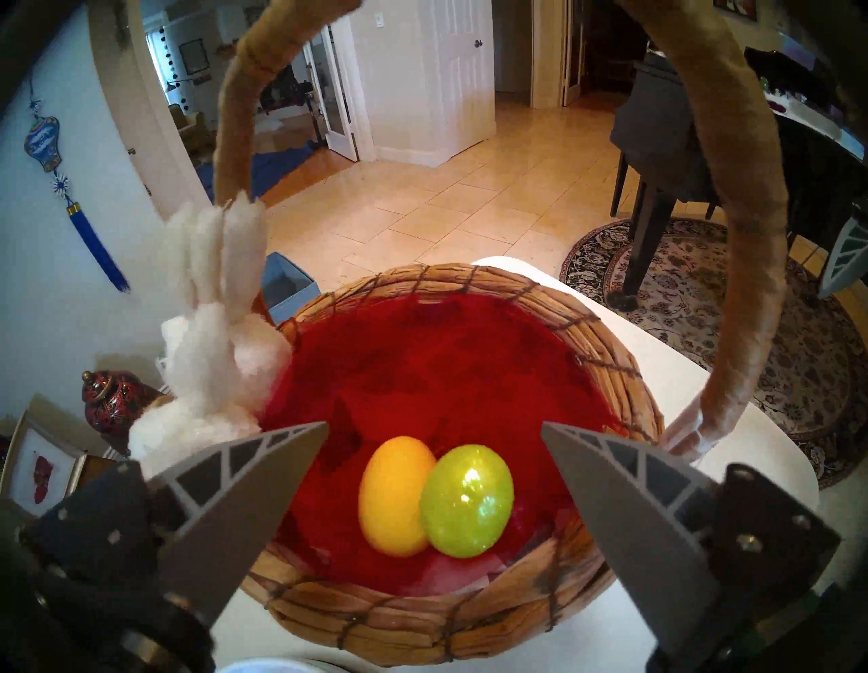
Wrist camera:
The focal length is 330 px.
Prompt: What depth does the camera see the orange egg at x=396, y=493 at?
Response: ~0.136m

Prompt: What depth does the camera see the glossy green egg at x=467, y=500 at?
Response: ~0.111m

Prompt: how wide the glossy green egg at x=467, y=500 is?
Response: ~0.034m

